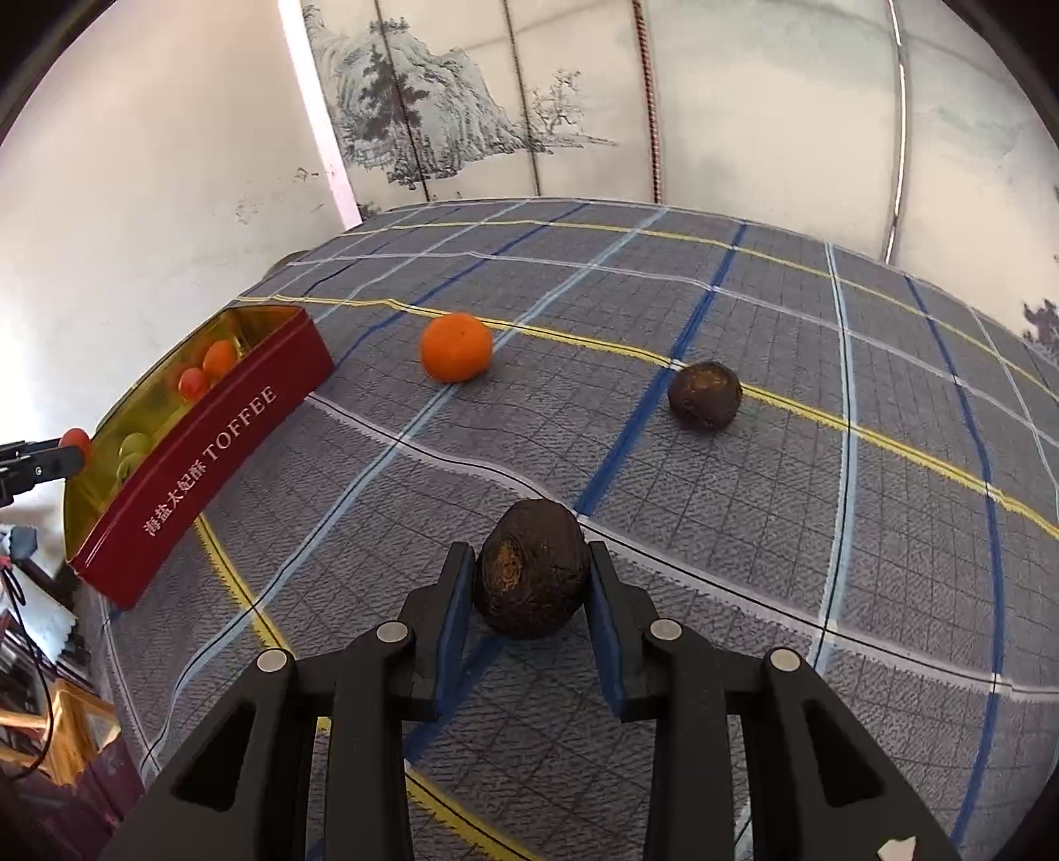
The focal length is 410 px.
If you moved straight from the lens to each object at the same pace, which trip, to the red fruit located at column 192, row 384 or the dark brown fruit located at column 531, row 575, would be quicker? the dark brown fruit
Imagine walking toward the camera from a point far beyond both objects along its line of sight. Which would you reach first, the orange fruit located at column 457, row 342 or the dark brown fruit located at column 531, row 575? the orange fruit
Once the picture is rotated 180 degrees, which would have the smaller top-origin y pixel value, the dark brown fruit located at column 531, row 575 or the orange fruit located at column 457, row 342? the dark brown fruit
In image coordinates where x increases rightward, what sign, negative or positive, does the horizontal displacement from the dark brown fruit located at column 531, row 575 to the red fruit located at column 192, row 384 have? negative
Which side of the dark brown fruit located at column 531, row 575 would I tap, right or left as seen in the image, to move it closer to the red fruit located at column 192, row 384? right
